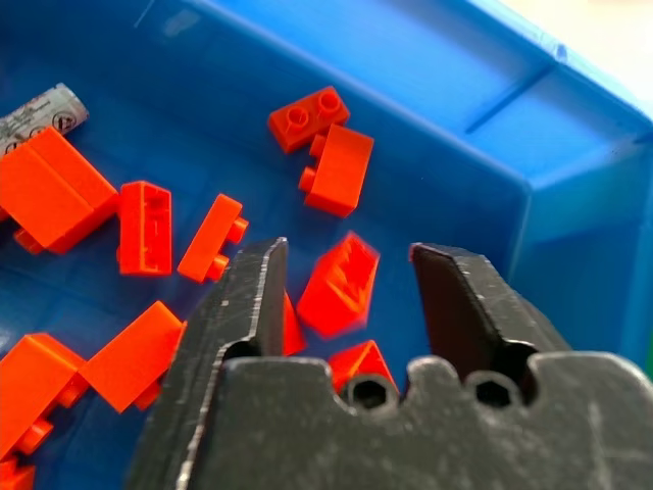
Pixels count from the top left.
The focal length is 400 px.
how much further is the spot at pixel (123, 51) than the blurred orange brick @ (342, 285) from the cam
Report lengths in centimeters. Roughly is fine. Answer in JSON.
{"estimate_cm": 2}
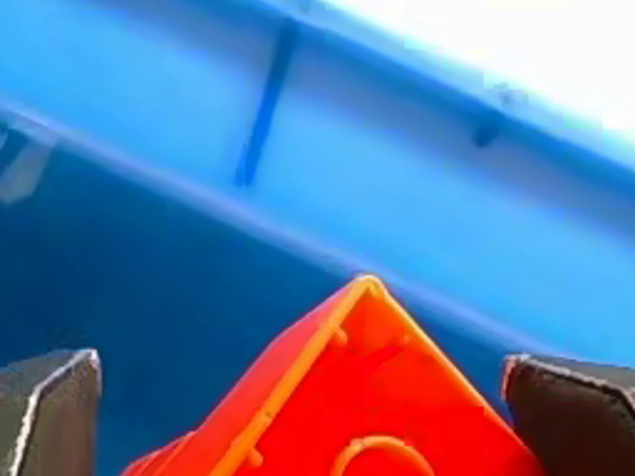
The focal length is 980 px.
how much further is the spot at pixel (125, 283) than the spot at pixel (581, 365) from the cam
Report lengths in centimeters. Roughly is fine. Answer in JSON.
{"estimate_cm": 9}
